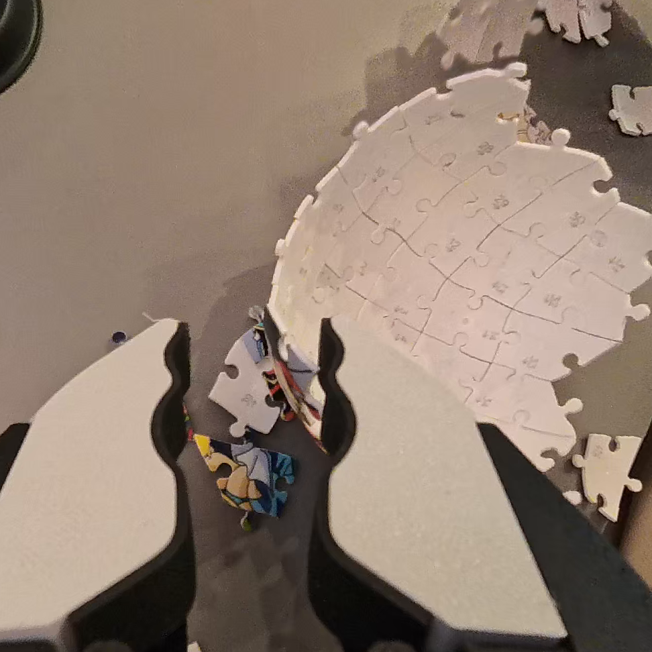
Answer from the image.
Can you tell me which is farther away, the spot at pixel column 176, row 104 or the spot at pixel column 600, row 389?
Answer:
the spot at pixel column 600, row 389
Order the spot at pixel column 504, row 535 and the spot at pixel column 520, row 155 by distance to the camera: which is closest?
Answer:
the spot at pixel column 504, row 535
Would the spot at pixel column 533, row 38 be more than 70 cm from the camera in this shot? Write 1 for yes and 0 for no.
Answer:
0
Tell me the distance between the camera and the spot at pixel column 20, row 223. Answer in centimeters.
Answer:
18.8 cm
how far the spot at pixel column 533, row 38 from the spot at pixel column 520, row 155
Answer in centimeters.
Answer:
15.1 cm
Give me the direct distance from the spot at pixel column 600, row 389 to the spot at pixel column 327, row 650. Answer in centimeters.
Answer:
16.9 cm
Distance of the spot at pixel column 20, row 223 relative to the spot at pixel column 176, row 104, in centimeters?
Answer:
8.1 cm
